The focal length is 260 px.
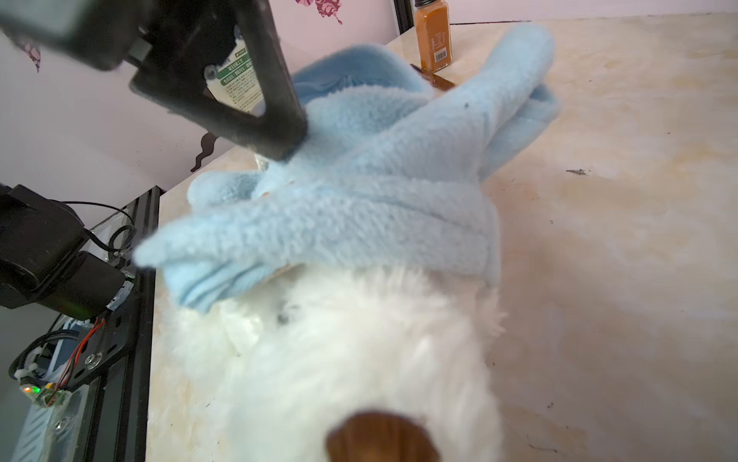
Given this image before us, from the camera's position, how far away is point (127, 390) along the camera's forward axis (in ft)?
0.81

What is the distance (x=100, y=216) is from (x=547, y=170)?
0.79 m

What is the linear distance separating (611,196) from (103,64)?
296 mm

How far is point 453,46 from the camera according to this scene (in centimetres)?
49.3

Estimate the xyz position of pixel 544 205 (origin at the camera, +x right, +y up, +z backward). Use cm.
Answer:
(15.6, 1.1, -21.7)

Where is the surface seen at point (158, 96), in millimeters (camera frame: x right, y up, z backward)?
(-80, 46, -103)

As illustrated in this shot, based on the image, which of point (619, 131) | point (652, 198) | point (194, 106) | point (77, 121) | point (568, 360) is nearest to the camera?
point (194, 106)

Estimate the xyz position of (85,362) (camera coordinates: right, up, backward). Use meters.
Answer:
(-0.279, -0.137, -0.265)

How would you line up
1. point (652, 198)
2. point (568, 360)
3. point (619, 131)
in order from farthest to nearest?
1. point (619, 131)
2. point (652, 198)
3. point (568, 360)

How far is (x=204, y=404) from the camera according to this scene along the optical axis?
0.694 ft

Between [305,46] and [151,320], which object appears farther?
[305,46]

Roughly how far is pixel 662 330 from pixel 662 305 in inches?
0.59

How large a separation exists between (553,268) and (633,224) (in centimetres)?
6.4

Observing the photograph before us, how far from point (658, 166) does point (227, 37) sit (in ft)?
1.02

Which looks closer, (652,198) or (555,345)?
(555,345)

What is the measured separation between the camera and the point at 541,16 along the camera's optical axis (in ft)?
1.51

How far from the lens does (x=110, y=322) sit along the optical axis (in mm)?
299

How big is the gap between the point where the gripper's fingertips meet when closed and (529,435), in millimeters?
115

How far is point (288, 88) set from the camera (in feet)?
0.29

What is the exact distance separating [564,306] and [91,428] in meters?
0.40

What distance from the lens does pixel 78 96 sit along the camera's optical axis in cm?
45.9

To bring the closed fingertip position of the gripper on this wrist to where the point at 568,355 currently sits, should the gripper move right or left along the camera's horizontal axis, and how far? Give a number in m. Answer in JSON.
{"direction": "right", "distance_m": 0.124}

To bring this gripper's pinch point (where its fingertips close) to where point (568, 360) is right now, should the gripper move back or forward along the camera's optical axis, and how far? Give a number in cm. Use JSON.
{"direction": "forward", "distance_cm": 5.5}

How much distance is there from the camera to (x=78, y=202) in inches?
20.34

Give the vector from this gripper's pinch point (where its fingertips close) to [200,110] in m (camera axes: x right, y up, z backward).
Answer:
(-0.058, 0.088, -0.002)

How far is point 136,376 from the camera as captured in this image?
253mm

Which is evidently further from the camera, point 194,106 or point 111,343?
point 111,343
